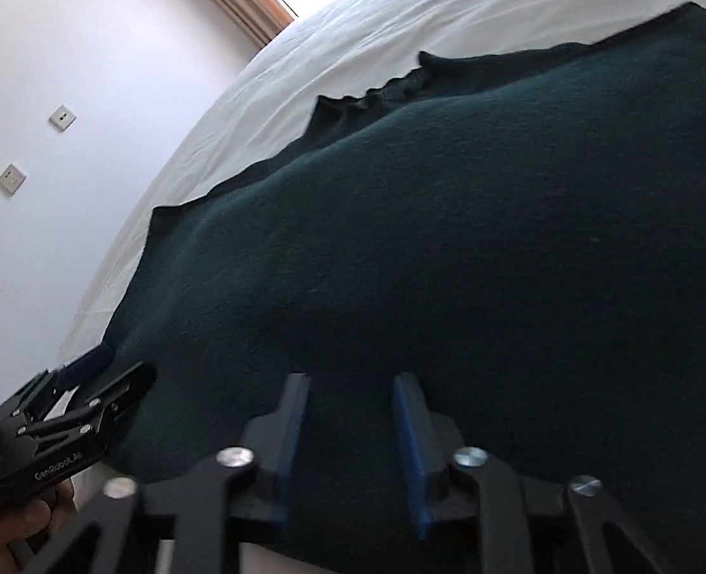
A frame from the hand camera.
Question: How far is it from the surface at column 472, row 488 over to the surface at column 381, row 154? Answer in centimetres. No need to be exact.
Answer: They're about 13 cm apart.

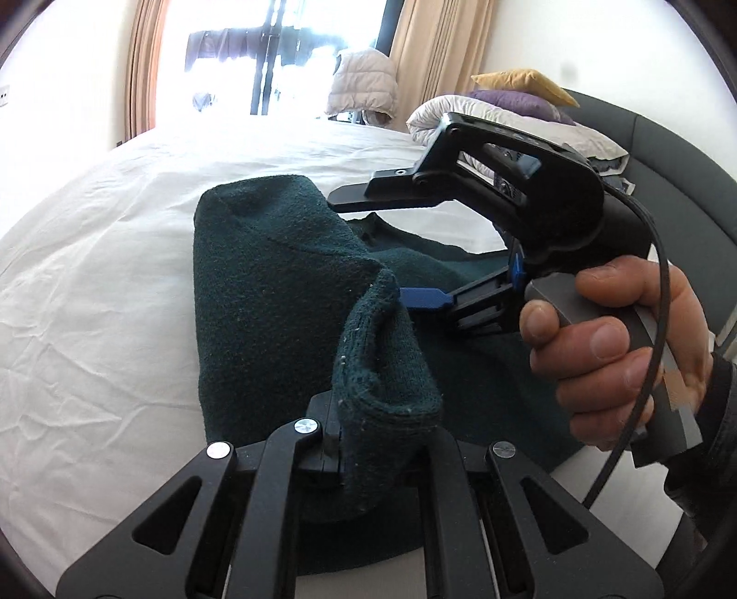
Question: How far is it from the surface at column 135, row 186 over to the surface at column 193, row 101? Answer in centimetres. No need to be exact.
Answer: They're about 289 cm apart.

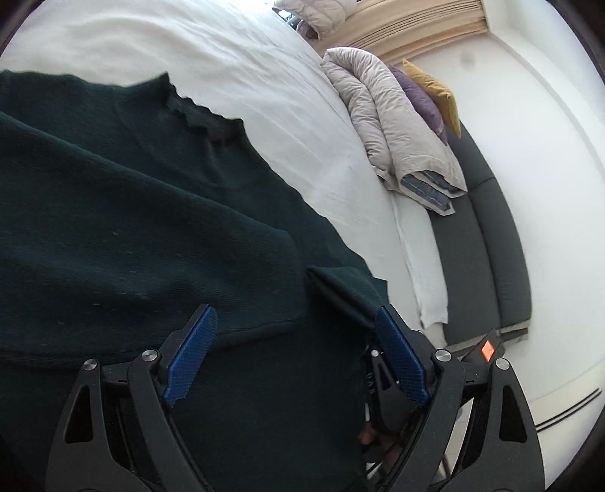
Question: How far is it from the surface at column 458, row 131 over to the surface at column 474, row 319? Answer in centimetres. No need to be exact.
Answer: They're about 100 cm apart.

